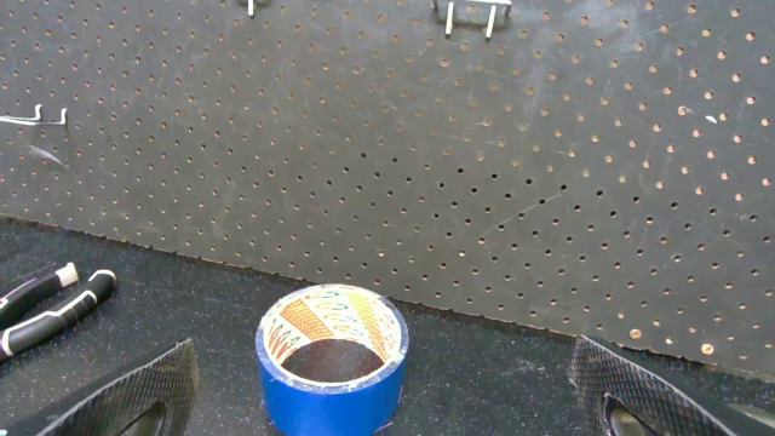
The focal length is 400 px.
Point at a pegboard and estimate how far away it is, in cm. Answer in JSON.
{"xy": [515, 177], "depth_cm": 30.4}
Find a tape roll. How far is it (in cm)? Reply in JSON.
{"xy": [327, 313], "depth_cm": 28.1}
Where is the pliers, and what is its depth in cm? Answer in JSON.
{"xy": [33, 331], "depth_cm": 27.2}
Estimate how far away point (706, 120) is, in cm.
27.3
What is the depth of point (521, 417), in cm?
25.6
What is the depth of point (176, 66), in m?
0.332
